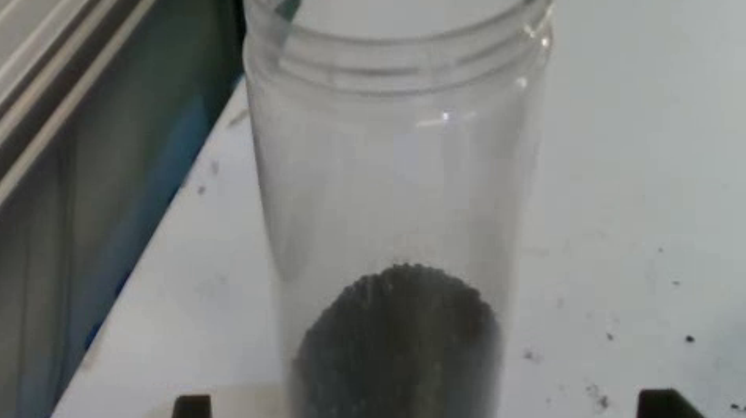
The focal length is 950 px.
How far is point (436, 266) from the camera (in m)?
0.21
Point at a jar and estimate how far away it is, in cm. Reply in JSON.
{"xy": [397, 51], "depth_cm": 17.2}
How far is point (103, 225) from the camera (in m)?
0.81
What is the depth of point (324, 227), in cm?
20.1
